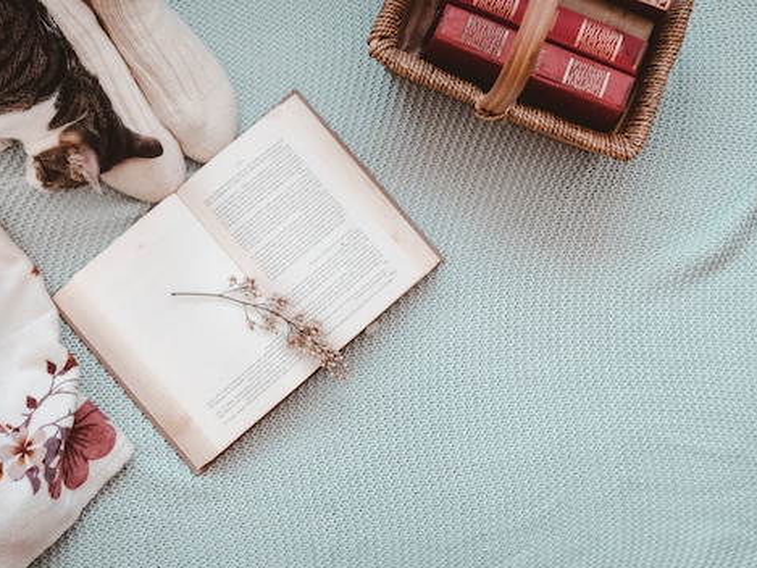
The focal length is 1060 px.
Along the camera's viewing axis, the book page at <179, 334> is 93 cm out.
Relative to the camera, the open book at <263, 239> sits at a depth of 94 cm.
The range from the camera to the dried flower sprig at <281, 320> is 93 cm.
The distance from the camera to point <12, 321> is 92 cm.
Point <554, 396> sits 94 cm from the camera.
